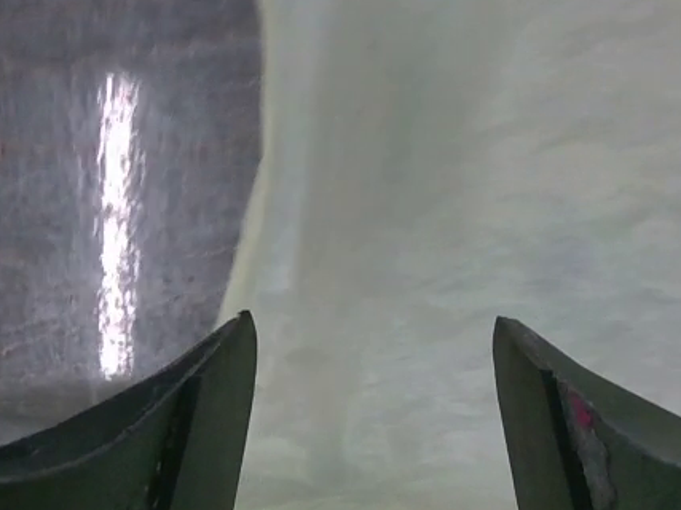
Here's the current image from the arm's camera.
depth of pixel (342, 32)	7.7 inches
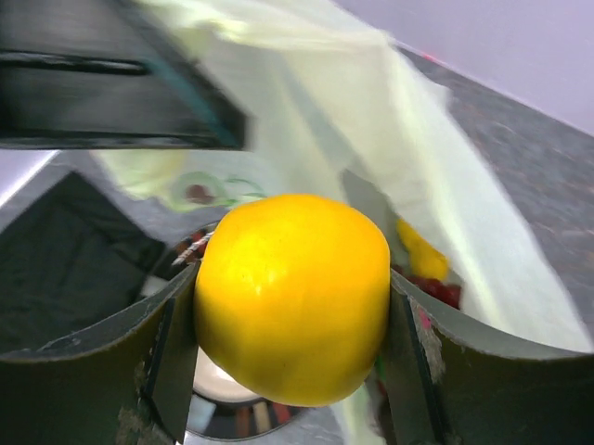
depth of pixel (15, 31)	3.9 inches
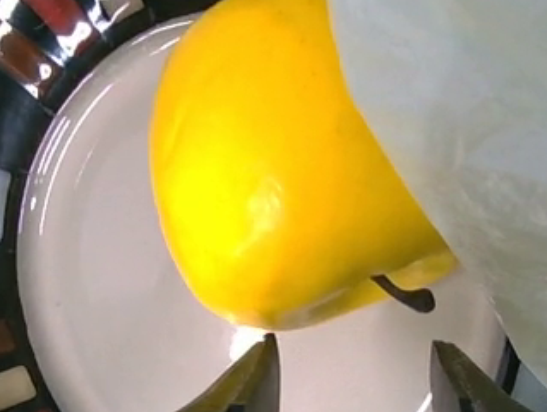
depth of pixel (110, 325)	8.8 inches
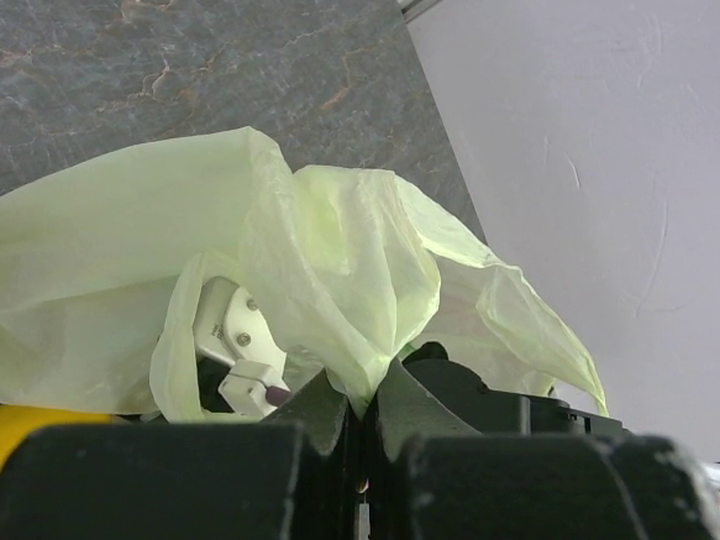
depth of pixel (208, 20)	19.9 inches
